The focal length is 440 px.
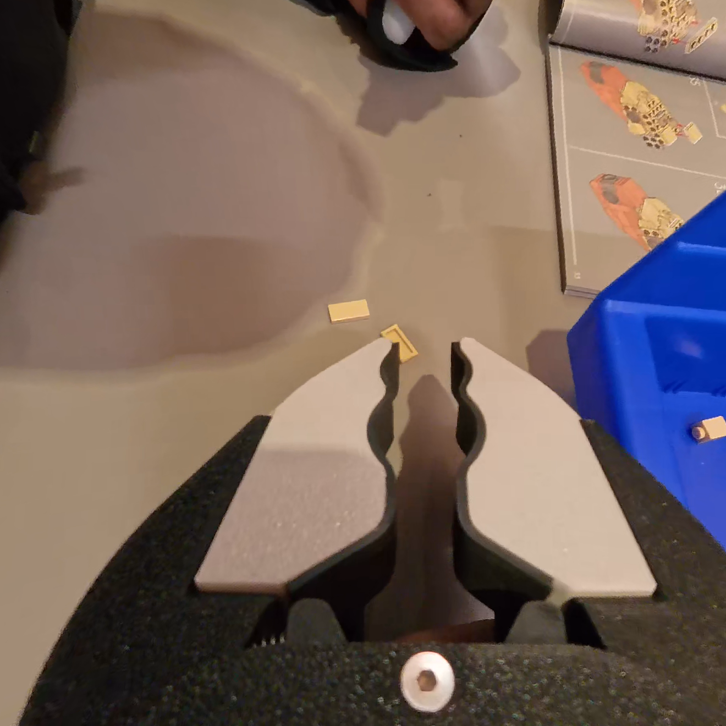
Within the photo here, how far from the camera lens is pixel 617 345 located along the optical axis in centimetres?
12.6

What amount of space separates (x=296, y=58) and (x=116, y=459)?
0.748ft

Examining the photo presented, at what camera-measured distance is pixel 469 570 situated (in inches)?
2.82

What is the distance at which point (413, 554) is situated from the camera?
14.8 centimetres

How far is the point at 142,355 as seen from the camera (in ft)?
0.587

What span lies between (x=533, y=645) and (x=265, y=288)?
6.63 inches

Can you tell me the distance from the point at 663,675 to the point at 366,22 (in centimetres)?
33.1

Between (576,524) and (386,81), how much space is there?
0.263m

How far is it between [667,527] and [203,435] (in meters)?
0.145

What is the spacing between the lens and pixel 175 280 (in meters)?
0.194

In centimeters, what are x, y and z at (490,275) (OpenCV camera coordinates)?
(6.0, -4.0, 19.9)

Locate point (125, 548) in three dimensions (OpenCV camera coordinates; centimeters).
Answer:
(-3.5, 2.8, 7.2)

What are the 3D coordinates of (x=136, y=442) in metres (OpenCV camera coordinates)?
(-0.076, 0.028, 0.165)

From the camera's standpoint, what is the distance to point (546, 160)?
0.234 metres

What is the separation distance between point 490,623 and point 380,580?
0.289 ft

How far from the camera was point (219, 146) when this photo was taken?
228 mm

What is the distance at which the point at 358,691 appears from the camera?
4.8cm

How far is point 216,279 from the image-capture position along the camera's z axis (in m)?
0.195
